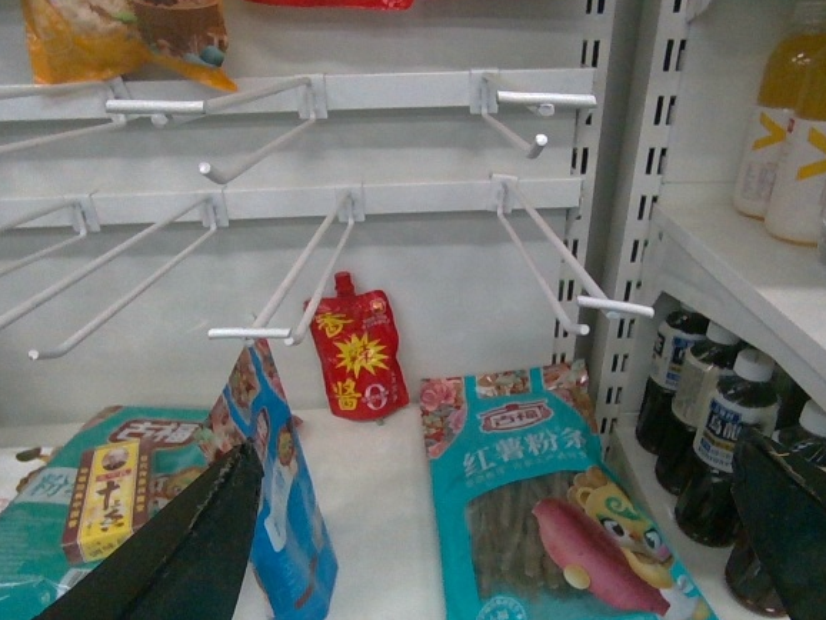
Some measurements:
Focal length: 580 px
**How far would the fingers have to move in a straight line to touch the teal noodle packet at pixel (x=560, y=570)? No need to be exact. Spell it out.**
three hundred eighty millimetres

